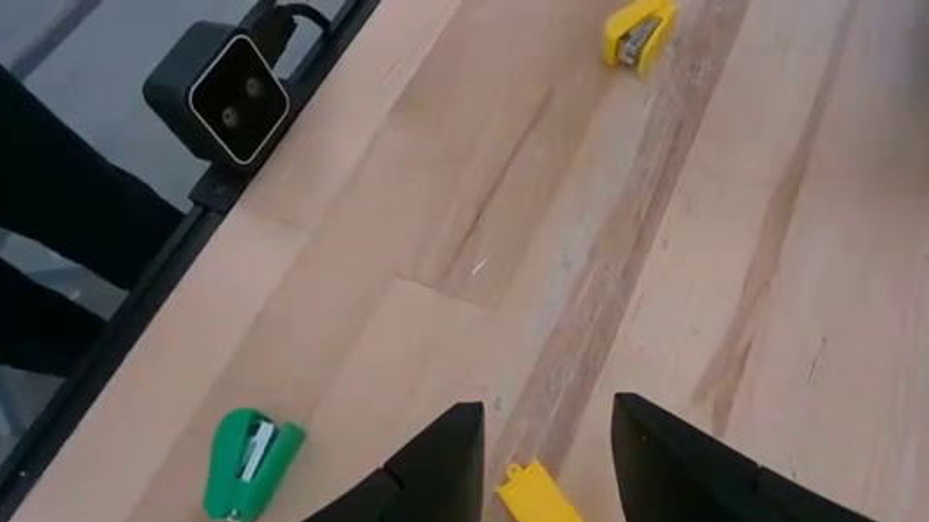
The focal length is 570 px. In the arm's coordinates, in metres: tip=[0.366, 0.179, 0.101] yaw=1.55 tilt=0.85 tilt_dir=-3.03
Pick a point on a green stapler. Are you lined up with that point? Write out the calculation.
Green stapler: at (252, 464)
Spot straight below the gripper: (561, 493)
Offset right in the image: about -0.107 m
Offset up in the image: about 0.012 m
Image right, in the arm's axes = (cos(yaw), sin(yaw)) = (cos(1.55), sin(1.55)) = (0.021, 1.000)
Image up, in the arm's axes = (-sin(yaw), cos(yaw)) = (-1.000, 0.021)
Move = offset right * image right + offset up * image up = -0.107 * (0.021, 1.000) + 0.012 * (-1.000, 0.021) = (-0.014, -0.107) m
Target = tip + move = (0.366, 0.179) + (-0.014, -0.107) = (0.352, 0.072) m
Distance to move = sqrt((-0.014)^2 + (-0.107)^2) = 0.108 m
Lined up (within 0.02 m)? 0.108 >= 0.02, so no
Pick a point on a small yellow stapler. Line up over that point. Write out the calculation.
Small yellow stapler: at (639, 32)
Spot straight below the gripper: (561, 493)
Offset right in the image: about 0.048 m
Offset up in the image: about 0.205 m
Image right, in the arm's axes = (cos(yaw), sin(yaw)) = (cos(1.55), sin(1.55)) = (0.021, 1.000)
Image up, in the arm's axes = (-sin(yaw), cos(yaw)) = (-1.000, 0.021)
Move = offset right * image right + offset up * image up = 0.048 * (0.021, 1.000) + 0.205 * (-1.000, 0.021) = (-0.204, 0.052) m
Target = tip + move = (0.366, 0.179) + (-0.204, 0.052) = (0.162, 0.231) m
Distance to move = sqrt((-0.204)^2 + 0.052^2) = 0.211 m
Already lined up (within 0.02 m)? 0.211 >= 0.02, so no
